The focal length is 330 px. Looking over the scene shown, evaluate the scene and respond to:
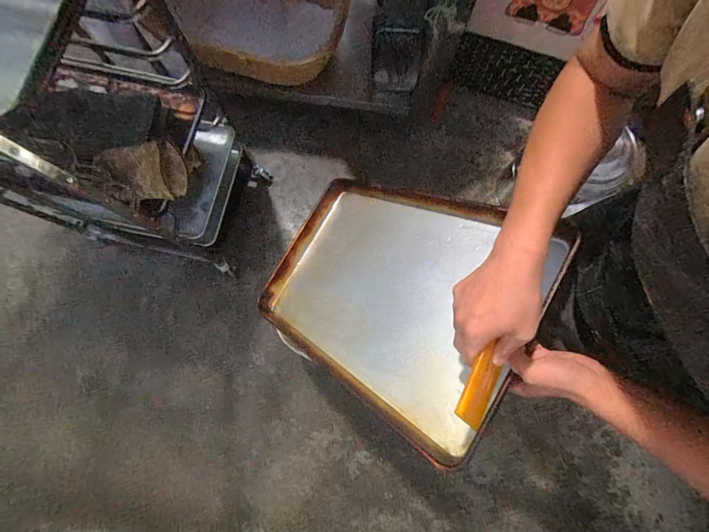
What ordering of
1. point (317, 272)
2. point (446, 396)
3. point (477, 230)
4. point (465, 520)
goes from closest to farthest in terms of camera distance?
point (446, 396)
point (477, 230)
point (317, 272)
point (465, 520)

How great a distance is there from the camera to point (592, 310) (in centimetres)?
48.1

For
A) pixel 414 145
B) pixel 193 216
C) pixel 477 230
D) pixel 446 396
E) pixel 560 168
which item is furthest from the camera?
pixel 414 145

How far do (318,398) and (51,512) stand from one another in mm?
1086

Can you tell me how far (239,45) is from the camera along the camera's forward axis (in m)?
1.42

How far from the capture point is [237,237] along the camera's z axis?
4.733ft

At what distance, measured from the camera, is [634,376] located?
401 millimetres

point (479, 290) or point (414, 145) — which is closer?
point (479, 290)

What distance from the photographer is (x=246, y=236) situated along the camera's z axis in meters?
1.46

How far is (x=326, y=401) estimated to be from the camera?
4.465 feet

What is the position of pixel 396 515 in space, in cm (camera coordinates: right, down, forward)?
(16.1, 94.7, 126.6)

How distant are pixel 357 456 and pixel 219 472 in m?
0.53

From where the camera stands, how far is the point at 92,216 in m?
1.05

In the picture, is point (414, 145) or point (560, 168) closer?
point (560, 168)

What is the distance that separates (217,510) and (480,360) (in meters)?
1.32

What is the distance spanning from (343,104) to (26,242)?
1.48 m

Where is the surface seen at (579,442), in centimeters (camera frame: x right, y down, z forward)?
(91.5, 71.7, 135.6)

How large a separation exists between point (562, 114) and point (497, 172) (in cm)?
130.4

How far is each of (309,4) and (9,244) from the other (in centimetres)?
155.8

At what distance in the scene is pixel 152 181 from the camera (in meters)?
0.84

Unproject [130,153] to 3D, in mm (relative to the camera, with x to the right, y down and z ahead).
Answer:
(-554, -278, 827)

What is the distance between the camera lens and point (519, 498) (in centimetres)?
130.1

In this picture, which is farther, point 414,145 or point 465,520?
point 414,145
